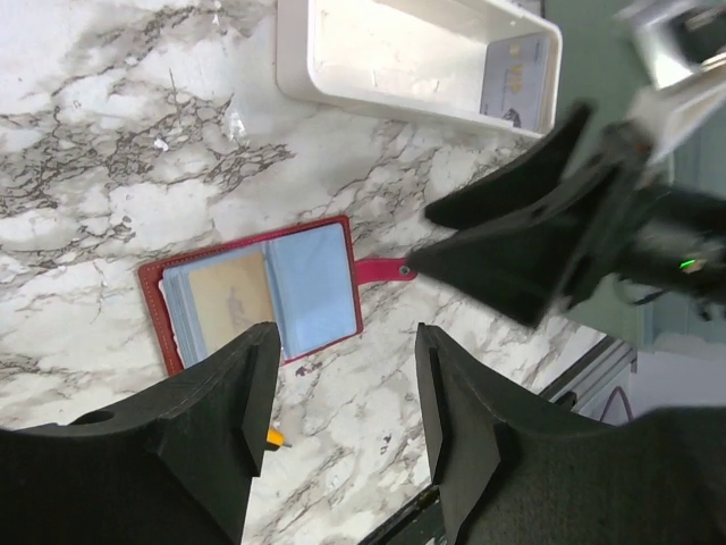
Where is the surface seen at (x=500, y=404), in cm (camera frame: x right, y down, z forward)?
(2.4, 2.3, 8.0)

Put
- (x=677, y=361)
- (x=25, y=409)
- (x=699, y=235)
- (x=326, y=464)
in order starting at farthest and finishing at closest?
1. (x=677, y=361)
2. (x=326, y=464)
3. (x=25, y=409)
4. (x=699, y=235)

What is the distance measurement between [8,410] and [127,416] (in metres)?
0.243

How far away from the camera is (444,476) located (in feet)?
0.351

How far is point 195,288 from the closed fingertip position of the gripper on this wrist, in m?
0.171

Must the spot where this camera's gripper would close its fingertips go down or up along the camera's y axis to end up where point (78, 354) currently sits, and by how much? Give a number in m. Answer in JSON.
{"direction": "down", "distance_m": 0.027}

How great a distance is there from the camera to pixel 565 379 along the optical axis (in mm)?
661

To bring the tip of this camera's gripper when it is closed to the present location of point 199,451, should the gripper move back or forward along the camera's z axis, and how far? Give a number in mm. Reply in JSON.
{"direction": "back", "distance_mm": 68}

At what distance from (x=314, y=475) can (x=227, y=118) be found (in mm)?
300

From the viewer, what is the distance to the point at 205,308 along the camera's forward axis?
0.291m

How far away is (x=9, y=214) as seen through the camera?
23.1 cm

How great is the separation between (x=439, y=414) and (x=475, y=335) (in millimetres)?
406

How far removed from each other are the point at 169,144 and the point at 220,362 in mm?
217

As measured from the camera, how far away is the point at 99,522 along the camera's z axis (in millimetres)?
56

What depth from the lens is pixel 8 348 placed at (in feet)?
0.789

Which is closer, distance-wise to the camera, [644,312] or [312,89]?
[312,89]

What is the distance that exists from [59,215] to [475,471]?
26.2 centimetres

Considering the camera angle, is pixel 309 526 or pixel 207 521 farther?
pixel 309 526

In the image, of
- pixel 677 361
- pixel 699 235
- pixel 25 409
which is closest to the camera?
pixel 699 235

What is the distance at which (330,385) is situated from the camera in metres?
0.384

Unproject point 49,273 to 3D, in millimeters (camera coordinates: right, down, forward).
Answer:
(-178, -3, 246)

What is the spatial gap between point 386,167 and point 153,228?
19.3 cm

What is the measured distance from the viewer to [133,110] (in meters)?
0.257

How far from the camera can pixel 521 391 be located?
0.089 metres

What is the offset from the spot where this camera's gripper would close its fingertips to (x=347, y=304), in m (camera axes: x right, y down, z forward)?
(-0.009, 0.003, 0.216)

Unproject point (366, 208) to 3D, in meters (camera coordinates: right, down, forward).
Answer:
(0.000, -0.059, 0.376)
